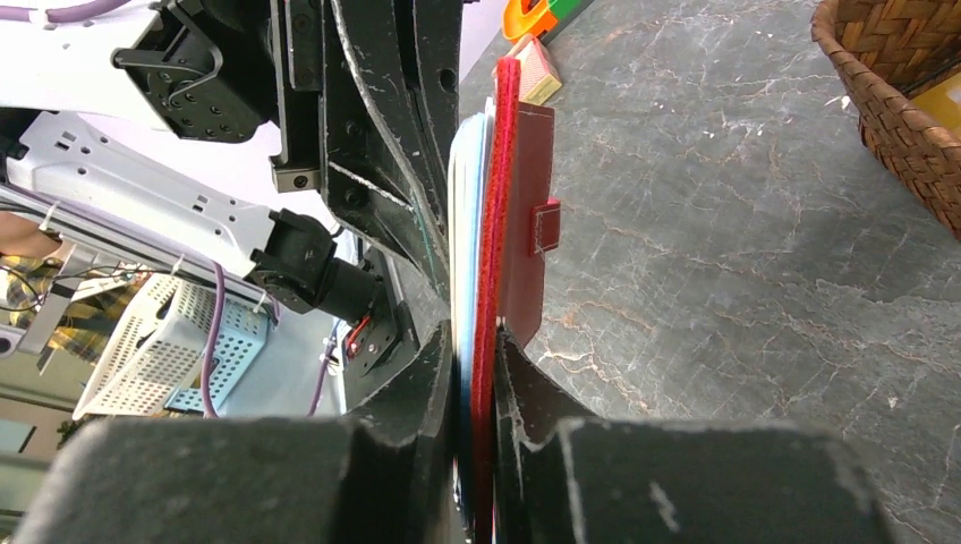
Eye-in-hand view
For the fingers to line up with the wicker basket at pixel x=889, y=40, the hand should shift seven inches right.
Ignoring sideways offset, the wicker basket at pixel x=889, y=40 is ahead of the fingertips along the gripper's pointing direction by five inches.
